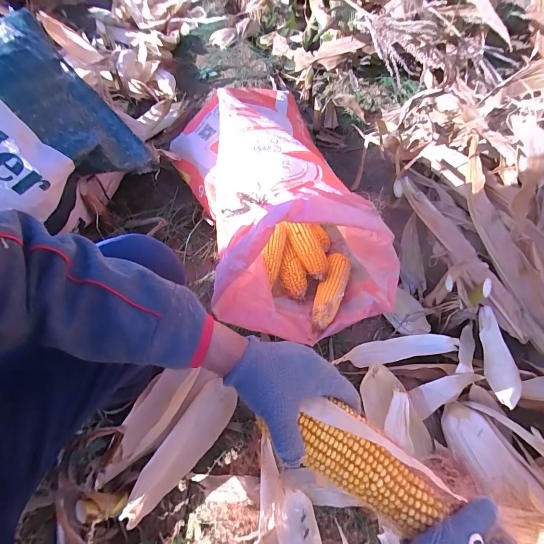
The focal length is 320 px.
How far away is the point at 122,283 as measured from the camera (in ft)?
0.912

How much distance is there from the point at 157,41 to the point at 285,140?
1287mm

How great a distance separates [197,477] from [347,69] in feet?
4.507

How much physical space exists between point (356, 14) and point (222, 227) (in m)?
0.776

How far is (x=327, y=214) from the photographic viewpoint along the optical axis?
458 millimetres

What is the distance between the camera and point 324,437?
295 mm

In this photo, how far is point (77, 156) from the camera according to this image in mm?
673

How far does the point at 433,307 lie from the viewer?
66.9cm

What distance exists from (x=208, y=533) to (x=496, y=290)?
2.334ft

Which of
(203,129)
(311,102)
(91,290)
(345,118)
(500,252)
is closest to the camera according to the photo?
(91,290)

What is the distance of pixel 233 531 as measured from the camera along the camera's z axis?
0.540 metres

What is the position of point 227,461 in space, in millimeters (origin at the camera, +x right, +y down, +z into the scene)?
(-79, 342, 587)

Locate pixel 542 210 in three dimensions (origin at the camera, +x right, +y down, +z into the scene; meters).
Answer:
(0.558, -0.127, 0.626)

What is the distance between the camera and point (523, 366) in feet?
1.835

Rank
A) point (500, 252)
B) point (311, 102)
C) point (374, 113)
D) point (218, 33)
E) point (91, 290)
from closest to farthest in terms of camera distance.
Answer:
point (91, 290) → point (500, 252) → point (374, 113) → point (311, 102) → point (218, 33)

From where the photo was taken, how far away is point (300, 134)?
2.962ft

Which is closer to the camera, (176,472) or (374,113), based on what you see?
(176,472)

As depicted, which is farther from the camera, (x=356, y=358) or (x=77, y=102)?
(x=77, y=102)

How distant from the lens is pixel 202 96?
1.317 meters

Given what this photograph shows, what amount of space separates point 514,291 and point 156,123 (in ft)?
3.902

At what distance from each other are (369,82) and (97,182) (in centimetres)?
107.1

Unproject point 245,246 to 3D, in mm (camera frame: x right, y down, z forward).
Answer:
(-40, -40, 484)

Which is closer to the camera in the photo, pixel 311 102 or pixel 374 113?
pixel 374 113
